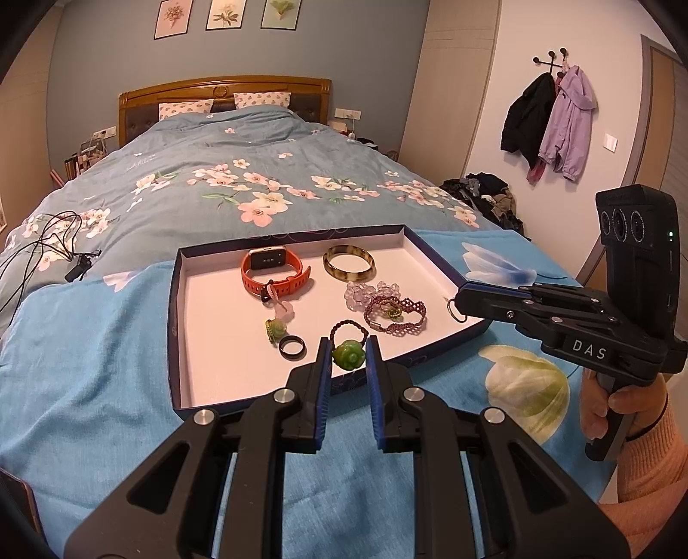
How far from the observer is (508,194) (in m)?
1.469

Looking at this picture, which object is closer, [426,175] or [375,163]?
[375,163]

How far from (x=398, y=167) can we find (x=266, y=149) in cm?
61.6

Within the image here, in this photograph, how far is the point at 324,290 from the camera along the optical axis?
0.911ft

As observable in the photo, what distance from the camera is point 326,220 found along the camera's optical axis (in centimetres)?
54.5

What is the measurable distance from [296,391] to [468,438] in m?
0.060

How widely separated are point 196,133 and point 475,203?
174.6 centimetres

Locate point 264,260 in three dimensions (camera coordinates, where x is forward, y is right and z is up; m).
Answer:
(0.279, -0.090, 0.018)

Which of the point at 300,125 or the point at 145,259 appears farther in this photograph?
the point at 300,125

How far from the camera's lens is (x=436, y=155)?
2076 mm

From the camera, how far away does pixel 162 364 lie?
17.0 cm

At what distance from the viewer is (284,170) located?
2.791ft

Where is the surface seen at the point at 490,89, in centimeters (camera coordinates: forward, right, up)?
(137.3, 105.9, 138.5)

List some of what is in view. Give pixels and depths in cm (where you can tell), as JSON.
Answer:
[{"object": "small green pendant", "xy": [276, 329], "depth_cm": 21.4}, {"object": "purple beaded bracelet", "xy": [398, 316]}, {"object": "black ring", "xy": [293, 346]}, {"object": "orange sleeve", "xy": [651, 462]}, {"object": "light blue cloth", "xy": [108, 366]}, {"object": "thin silver ring", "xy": [454, 308]}]

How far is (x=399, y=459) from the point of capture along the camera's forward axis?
151mm

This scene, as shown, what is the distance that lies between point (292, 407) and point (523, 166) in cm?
190.2

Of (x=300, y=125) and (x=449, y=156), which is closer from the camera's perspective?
(x=300, y=125)

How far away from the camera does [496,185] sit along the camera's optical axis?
4.852 ft
